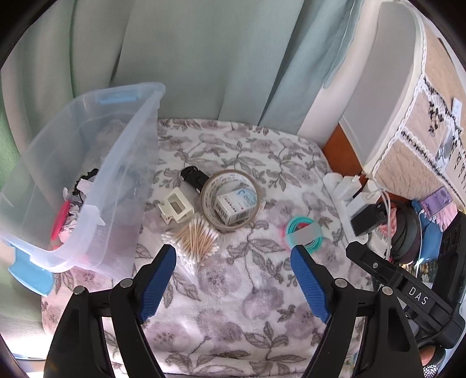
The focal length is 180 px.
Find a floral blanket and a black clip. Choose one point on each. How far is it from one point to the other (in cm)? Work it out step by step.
Floral blanket: at (233, 291), depth ≈ 23.0 cm
Black clip: at (193, 178), depth ≈ 31.0 cm
Gap across the image ≈ 18.0 cm
Depth gap = 31.0 − 23.0 = 8.0 cm
Total distance = √(gap across the image² + depth gap²) = √(18.0² + 8.0²) = 19.7 cm
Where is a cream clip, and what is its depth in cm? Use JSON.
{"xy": [176, 208], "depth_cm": 26.8}
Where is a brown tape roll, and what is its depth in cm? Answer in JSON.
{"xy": [207, 199], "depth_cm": 26.9}
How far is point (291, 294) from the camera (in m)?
0.235
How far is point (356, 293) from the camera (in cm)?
6.0
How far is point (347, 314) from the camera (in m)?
0.050
